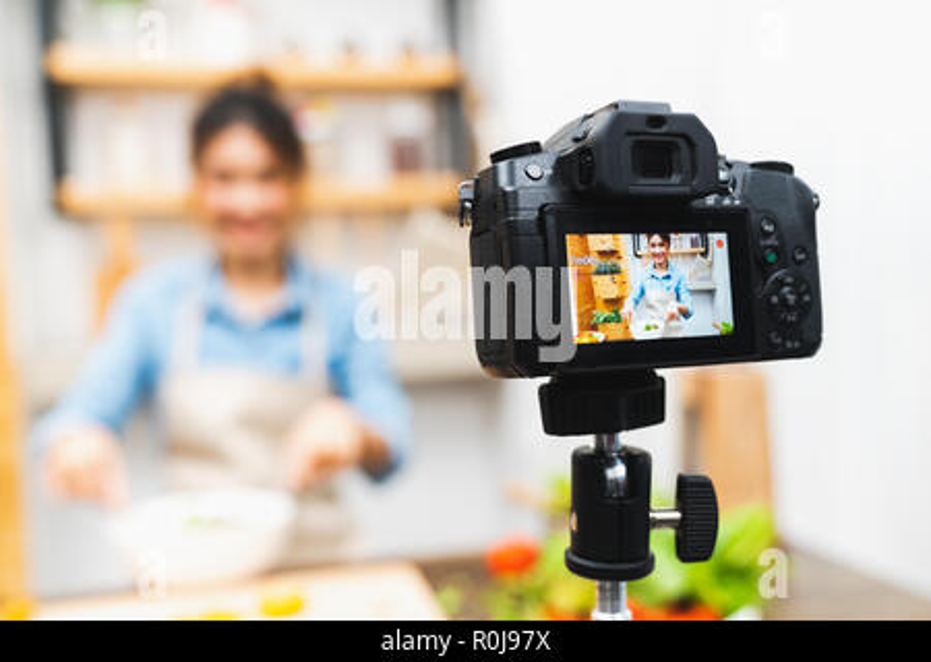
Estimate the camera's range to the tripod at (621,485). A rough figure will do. Somewhere near 50 cm.
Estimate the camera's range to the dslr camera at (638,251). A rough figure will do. Somewhere near 47 cm.
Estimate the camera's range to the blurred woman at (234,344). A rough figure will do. Somewhere near 154 cm.
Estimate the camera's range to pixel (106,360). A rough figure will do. Somewhere near 149 cm.
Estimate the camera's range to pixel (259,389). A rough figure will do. Somewhere near 151 cm.
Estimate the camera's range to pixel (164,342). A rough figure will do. Somewhere near 154 cm.
